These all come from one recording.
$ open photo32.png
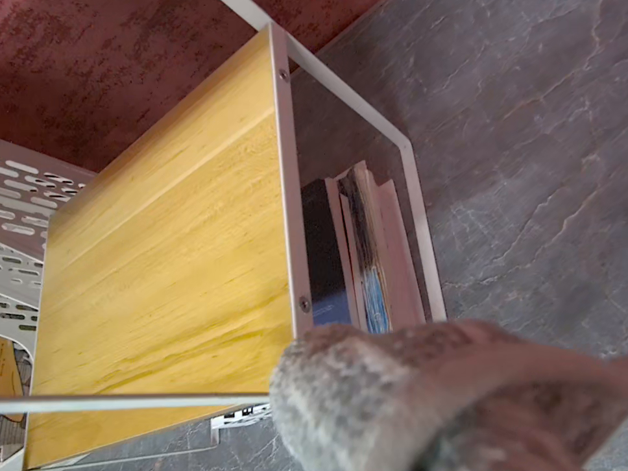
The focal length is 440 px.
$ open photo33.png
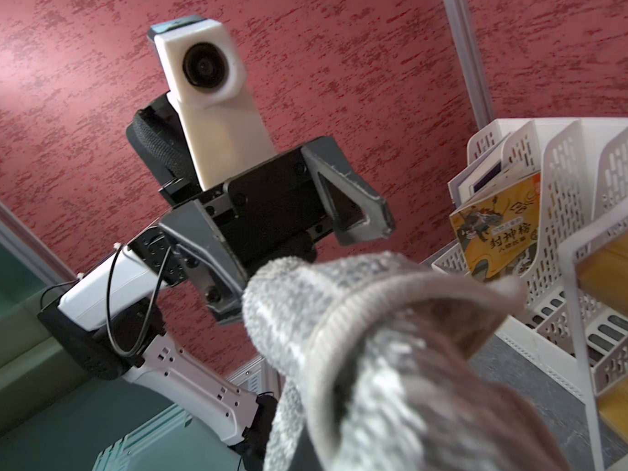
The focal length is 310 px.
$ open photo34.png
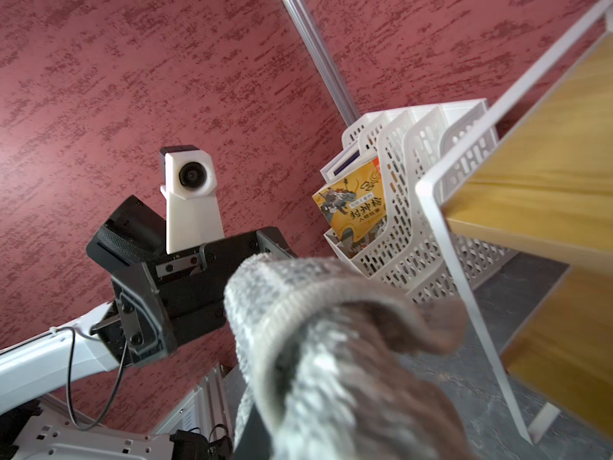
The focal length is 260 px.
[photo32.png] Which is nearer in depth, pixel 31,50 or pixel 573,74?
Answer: pixel 573,74
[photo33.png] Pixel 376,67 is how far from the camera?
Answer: 675 millimetres
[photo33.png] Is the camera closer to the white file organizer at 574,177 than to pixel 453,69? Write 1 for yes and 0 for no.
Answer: 1
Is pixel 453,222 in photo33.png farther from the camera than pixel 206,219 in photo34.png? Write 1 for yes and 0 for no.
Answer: 1
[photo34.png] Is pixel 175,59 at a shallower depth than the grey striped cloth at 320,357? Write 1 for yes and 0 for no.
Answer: 0
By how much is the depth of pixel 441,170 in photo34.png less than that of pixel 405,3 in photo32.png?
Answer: 276 millimetres
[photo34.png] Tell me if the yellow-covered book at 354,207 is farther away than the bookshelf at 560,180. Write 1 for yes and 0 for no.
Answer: 1
